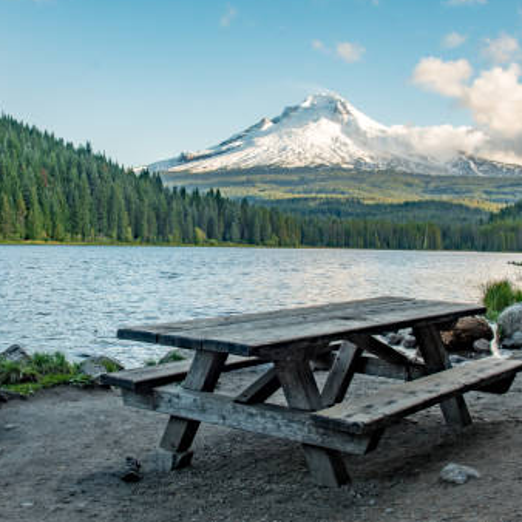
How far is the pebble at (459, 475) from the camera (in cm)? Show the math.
Edges: (440, 469), (478, 477)
True size ≈ 33.0 cm
Size in the image = √((478 − 440)² + (477 − 469)²) = 39 px
Focal length ≈ 630 px
Depth = focal length × true size ÷ size in the image = 630 × 33.0 ÷ 39 = 533.1 cm
